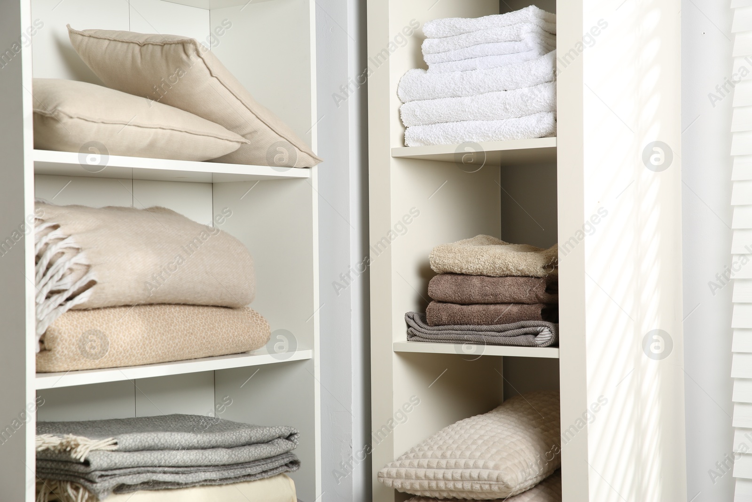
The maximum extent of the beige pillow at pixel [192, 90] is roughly 0.48m.
